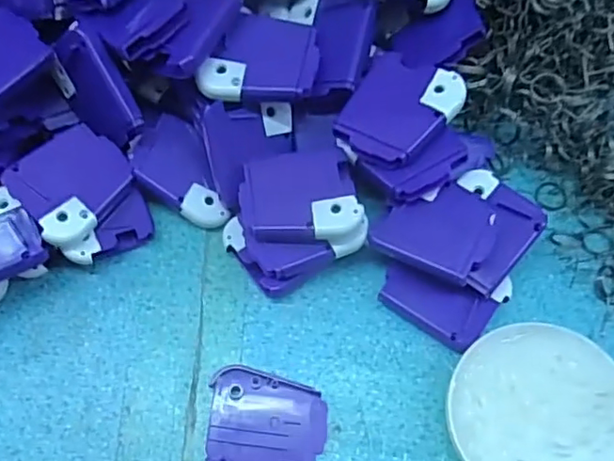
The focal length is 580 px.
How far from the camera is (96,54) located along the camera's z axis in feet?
1.02

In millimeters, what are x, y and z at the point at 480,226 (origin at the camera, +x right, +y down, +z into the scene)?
(90, 0, 308)

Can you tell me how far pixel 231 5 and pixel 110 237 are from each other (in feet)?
0.46

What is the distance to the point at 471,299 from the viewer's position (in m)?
0.32

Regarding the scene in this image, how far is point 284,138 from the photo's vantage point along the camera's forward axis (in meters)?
0.35

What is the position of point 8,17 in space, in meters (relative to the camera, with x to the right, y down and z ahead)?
(-0.161, -0.112, 0.323)

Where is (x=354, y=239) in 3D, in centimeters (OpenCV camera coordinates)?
(2.5, 0.7, 31.8)

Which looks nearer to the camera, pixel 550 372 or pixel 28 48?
pixel 550 372

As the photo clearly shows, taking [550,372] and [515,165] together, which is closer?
[550,372]

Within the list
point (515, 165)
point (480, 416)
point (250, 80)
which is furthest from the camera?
point (515, 165)

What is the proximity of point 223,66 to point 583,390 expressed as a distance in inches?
9.92

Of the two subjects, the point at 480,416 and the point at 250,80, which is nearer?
the point at 480,416

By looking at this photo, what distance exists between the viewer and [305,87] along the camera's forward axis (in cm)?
32.3

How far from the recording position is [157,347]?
314 mm

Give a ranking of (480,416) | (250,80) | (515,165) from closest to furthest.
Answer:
1. (480,416)
2. (250,80)
3. (515,165)

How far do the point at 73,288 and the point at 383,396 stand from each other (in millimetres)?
186

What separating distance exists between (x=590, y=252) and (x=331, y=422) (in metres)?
0.18

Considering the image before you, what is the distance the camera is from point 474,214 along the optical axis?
313mm

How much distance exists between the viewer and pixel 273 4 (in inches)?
14.36

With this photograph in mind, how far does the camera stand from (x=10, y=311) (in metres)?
0.32

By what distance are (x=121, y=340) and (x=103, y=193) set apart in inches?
3.24

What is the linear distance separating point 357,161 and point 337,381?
0.12 metres

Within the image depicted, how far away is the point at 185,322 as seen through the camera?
0.32 metres
